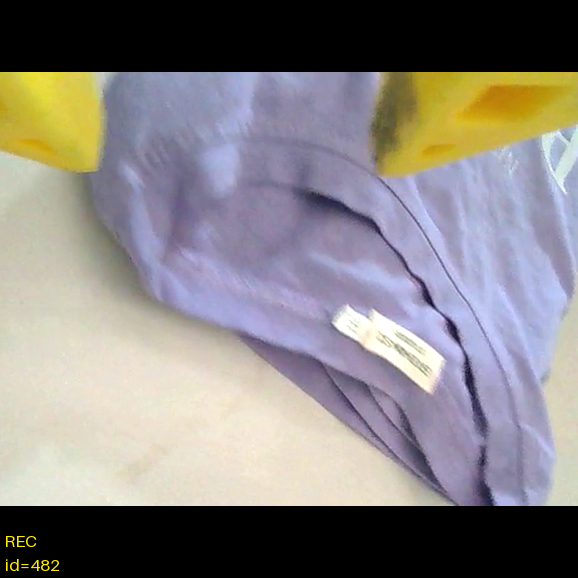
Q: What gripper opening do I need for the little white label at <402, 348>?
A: 0.015 metres
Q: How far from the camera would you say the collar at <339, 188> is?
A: 0.191 metres
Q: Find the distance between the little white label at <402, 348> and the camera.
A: 0.198 metres
